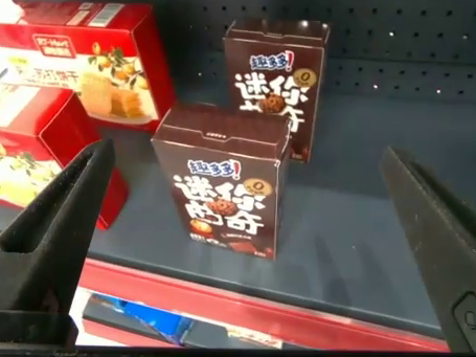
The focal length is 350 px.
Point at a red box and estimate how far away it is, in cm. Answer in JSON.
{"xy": [82, 47], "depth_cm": 36.1}
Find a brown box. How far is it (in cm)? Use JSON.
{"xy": [222, 147], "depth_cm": 22.3}
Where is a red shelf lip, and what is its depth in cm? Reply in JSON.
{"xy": [312, 329], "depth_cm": 30.4}
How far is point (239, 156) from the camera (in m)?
0.219
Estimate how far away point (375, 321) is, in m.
0.292
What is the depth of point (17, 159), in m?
0.287
